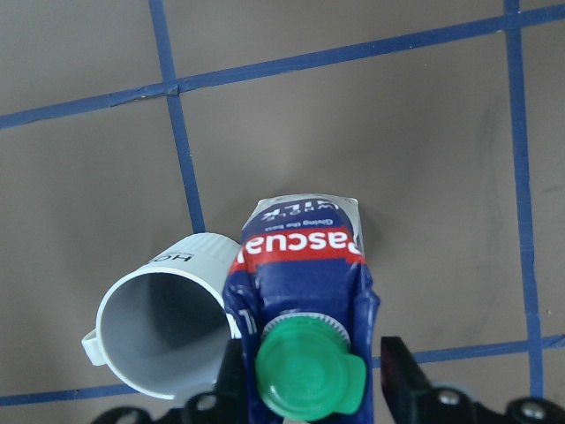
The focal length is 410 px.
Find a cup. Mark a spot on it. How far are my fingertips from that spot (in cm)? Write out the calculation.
Where the fingertips would meet: pixel (315, 362), depth ≈ 16.0 cm
Cup: pixel (163, 330), depth ≈ 29.6 cm
Ahead = object depth - fingertip depth = 29.6 - 16.0 = 13.6 cm
Right of the fingertips ≈ -10.1 cm
Down from the fingertips ≈ 2.8 cm
Straight-line distance = √(ahead² + right² + down²) = √(13.6² + (-10.1)² + 2.8²) = 17.2 cm
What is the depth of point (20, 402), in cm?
36.9
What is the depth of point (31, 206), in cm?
33.1
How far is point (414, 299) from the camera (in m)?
0.318
